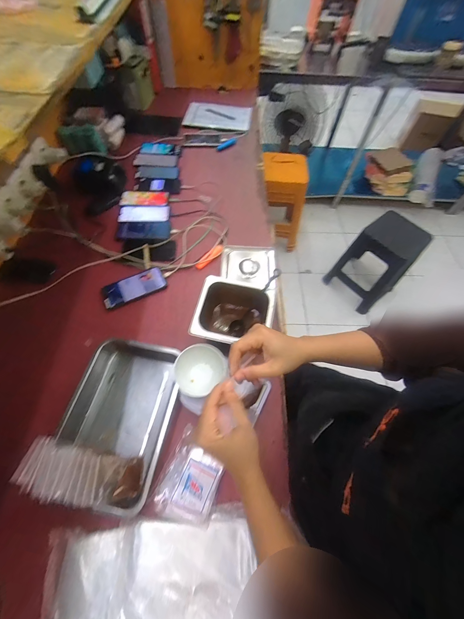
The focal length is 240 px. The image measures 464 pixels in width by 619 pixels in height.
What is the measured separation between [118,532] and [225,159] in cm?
121.5

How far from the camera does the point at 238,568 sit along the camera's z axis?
0.42 m

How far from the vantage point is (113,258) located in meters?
0.73

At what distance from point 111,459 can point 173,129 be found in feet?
4.60

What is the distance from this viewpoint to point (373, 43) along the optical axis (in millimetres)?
1401

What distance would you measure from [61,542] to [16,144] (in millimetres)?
613

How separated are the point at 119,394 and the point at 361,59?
82.21 inches

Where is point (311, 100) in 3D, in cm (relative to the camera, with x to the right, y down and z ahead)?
(64.8, -171.0, 200.8)

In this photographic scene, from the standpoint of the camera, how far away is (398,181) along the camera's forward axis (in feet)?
6.20

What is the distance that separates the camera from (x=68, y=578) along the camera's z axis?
398 mm

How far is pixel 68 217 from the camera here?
74.4cm

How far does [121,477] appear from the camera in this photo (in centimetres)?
46.6

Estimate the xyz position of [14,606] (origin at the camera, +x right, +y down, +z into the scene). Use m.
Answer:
(-0.359, 0.489, 0.403)

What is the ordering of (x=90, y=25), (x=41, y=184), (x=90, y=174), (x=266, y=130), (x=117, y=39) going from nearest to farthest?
(x=90, y=25), (x=41, y=184), (x=90, y=174), (x=117, y=39), (x=266, y=130)

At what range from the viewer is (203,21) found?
1.12 metres

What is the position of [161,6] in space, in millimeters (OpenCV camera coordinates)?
(-315, -1362, 1099)

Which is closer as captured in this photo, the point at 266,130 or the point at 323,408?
the point at 323,408

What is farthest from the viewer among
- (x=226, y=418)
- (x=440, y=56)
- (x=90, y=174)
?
(x=440, y=56)

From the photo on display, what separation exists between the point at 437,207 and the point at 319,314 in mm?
1382

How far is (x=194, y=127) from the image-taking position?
1.13 metres

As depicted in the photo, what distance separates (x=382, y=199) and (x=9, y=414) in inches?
100.10

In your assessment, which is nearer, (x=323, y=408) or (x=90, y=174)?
(x=323, y=408)

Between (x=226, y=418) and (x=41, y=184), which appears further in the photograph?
(x=41, y=184)
